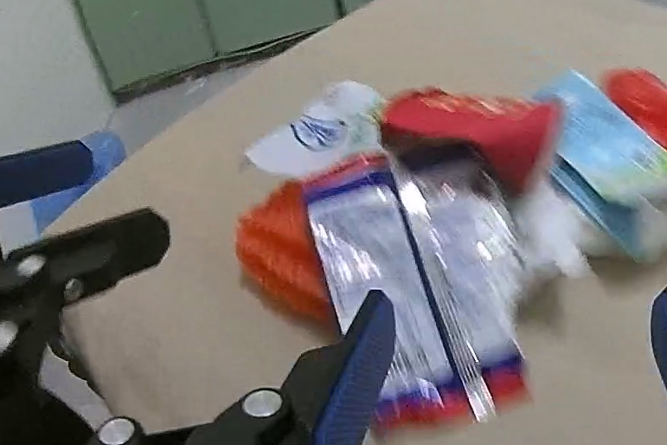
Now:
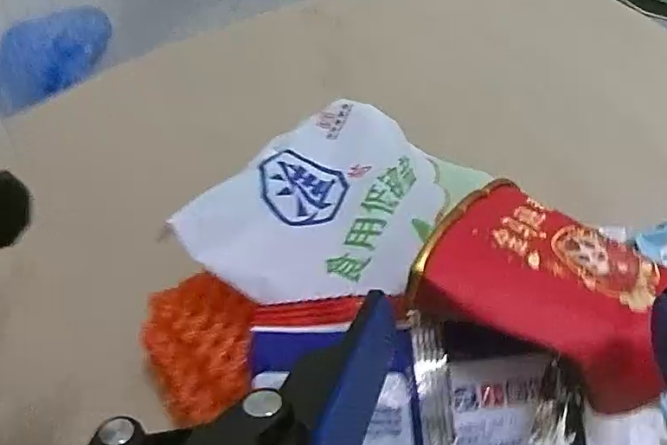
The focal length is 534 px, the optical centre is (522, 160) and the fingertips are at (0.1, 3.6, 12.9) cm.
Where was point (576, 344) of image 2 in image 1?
[485, 137]
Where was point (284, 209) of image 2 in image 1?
[310, 144]
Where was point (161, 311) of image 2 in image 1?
[247, 223]
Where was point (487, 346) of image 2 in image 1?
[434, 158]
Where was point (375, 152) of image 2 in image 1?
[360, 106]
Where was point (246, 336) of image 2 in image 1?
[303, 207]
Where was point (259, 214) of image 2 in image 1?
[290, 147]
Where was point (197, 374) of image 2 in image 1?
[277, 246]
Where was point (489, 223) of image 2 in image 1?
[421, 101]
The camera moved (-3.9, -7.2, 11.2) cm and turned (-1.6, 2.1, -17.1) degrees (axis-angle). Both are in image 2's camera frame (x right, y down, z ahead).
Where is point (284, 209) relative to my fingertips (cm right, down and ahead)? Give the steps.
In image 1: (310, 144)
Lens distortion: too large to triangulate
Estimated depth ≈ 16.4 cm
Right of the camera ≈ -7.9 cm
Down from the camera ≈ 1.6 cm
Offset = (right, down, depth) - fingertips = (-7.9, 1.6, 16.4) - (0.1, 3.6, 12.9) = (-8.0, -2.0, 3.5) cm
Between the fingers? no
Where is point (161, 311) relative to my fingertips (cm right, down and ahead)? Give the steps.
In image 1: (247, 223)
Lens distortion: too large to triangulate
Estimated depth ≈ 15.1 cm
Right of the camera ≈ -12.7 cm
Down from the camera ≈ 5.3 cm
Offset = (right, down, depth) - fingertips = (-12.7, 5.3, 15.1) - (0.1, 3.6, 12.9) = (-12.8, 1.7, 2.2) cm
Between the fingers? no
